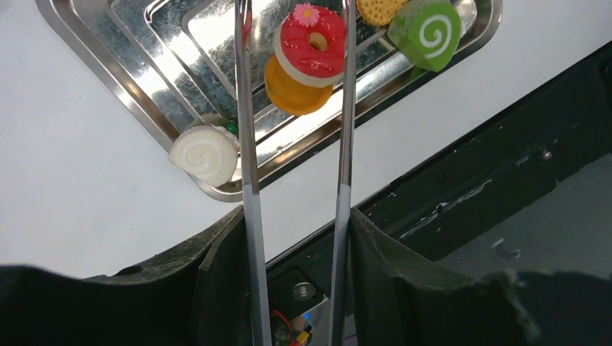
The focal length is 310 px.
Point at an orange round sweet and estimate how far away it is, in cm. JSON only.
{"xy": [296, 97], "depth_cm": 27.9}
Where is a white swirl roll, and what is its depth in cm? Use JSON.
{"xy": [205, 148], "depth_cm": 28.5}
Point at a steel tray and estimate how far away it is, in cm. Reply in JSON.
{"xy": [154, 45], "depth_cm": 27.9}
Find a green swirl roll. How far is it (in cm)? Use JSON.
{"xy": [423, 32], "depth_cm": 26.5}
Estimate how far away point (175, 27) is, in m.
0.28
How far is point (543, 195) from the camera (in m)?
0.40
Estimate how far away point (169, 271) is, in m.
0.07
